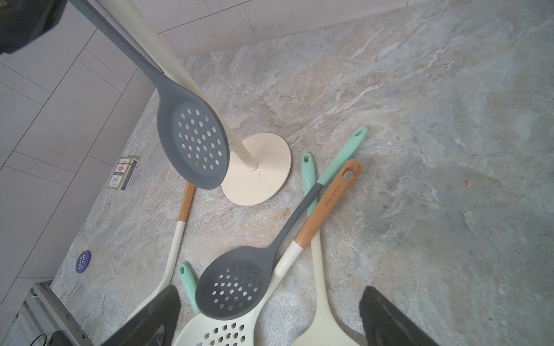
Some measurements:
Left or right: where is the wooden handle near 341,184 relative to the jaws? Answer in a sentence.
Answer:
To line up with the wooden handle near 341,184, the gripper must shift right.
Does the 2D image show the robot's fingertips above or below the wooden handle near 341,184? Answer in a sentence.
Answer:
The robot's fingertips appear below the wooden handle near 341,184 in the 2D image.
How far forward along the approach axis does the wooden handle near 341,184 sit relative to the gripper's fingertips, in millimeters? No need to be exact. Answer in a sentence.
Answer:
The along-axis distance from the fingertips to the wooden handle near 341,184 works out to 161 millimetres.
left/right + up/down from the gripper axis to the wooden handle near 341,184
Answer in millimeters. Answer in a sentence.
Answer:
To center the wooden handle near 341,184 on the tool axis, the gripper moves 92 millimetres right and 25 millimetres down.
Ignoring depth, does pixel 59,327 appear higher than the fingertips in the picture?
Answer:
No.
